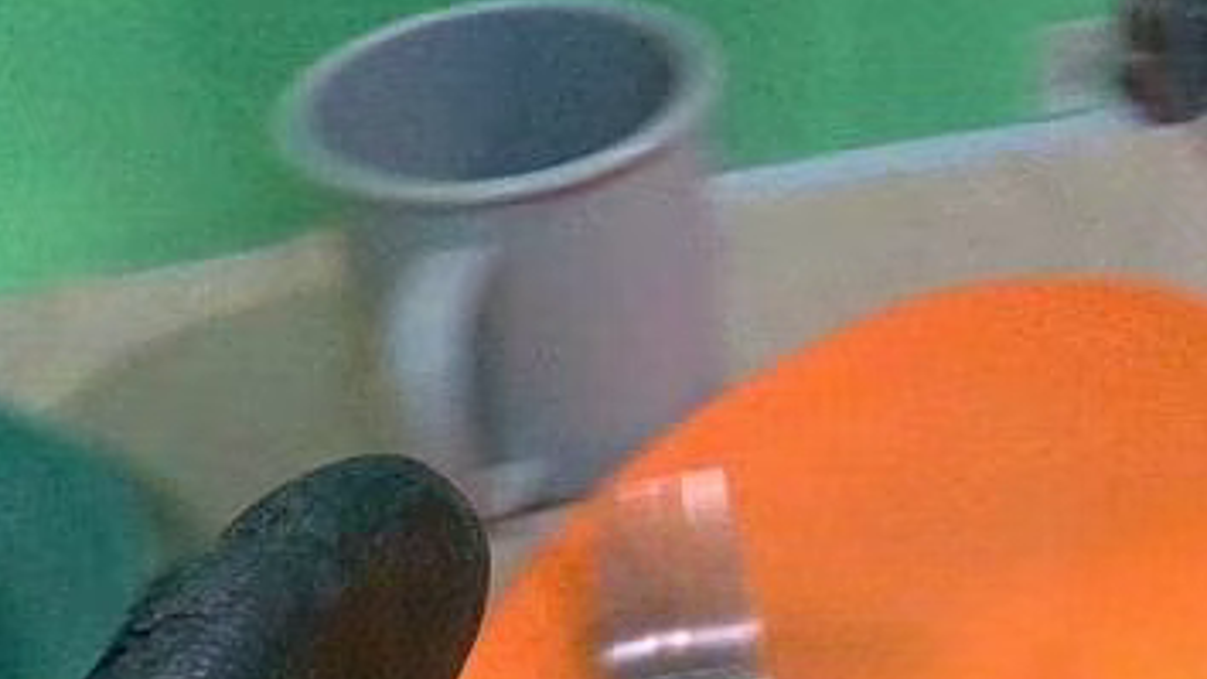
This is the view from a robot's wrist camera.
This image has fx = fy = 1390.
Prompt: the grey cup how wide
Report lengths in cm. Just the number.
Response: 6.8

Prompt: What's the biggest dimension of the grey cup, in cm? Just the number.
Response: 10.3

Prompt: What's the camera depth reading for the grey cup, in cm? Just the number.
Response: 30.2

